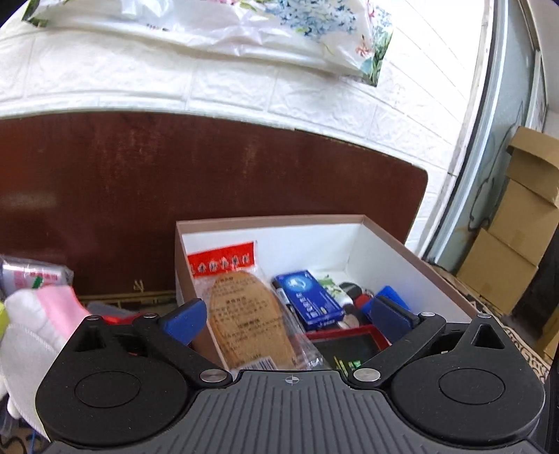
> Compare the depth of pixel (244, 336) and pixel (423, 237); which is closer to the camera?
pixel (244, 336)
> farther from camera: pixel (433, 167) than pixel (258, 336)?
yes
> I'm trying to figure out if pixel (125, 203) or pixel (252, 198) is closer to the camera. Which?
pixel (125, 203)
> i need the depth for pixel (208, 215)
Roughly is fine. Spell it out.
three hundred one millimetres
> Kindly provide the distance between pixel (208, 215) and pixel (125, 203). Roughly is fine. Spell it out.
one hundred one millimetres
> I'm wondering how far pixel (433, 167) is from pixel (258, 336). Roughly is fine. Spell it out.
six hundred seven millimetres
